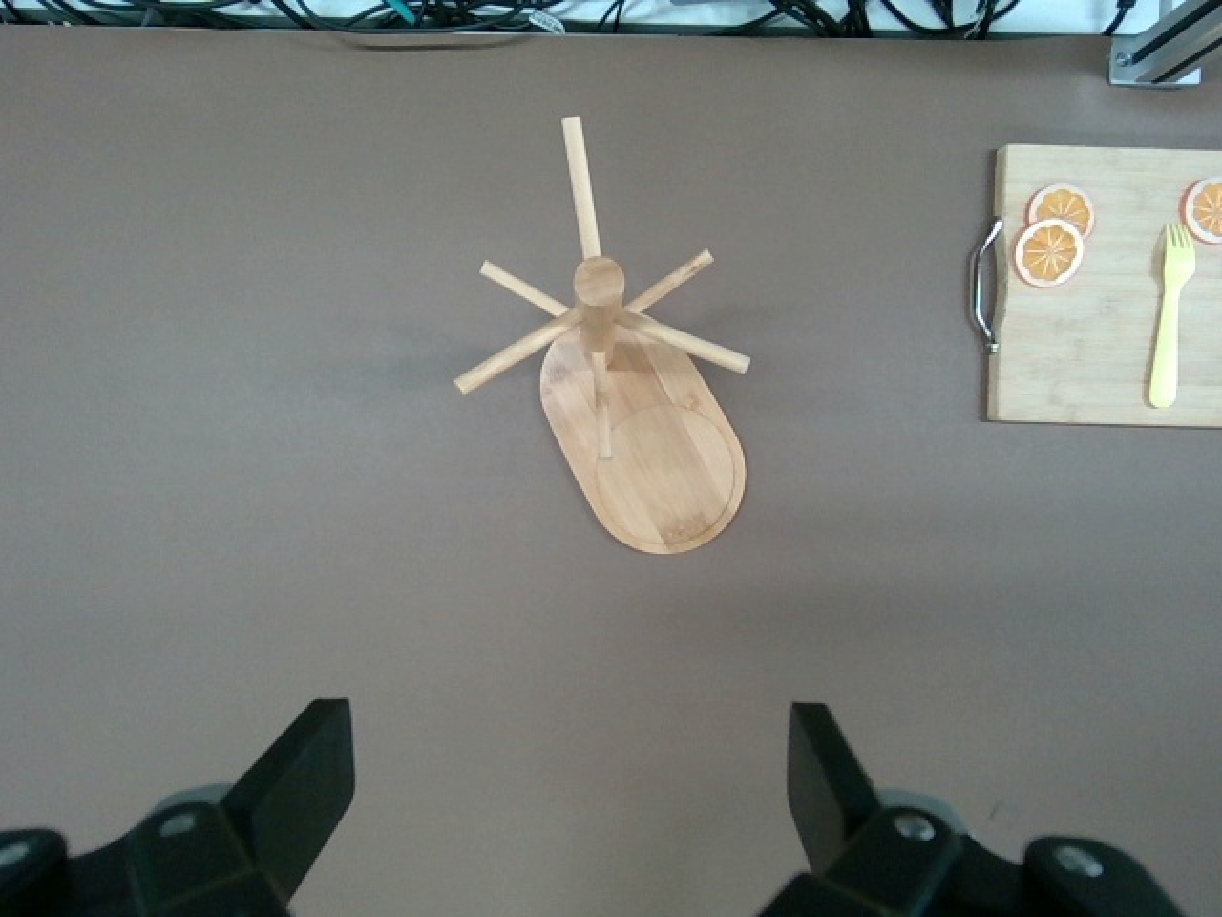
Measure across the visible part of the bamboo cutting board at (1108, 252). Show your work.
Real size ~ 23.6 cm
Endpoints: (1104, 422), (1111, 149)
Apparent size = sqrt((1111 - 1104)**2 + (422 - 149)**2) = 273 px
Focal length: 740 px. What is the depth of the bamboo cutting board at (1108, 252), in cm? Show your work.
Depth = focal length * real size / apparent size = 740 * 23.6 / 273 = 64.0 cm
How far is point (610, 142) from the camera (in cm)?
63.8
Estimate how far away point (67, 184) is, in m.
0.622
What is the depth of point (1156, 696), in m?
0.666
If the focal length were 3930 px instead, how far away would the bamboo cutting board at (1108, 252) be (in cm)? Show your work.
Depth = focal length * real size / apparent size = 3930 * 23.6 / 273 = 339.7 cm
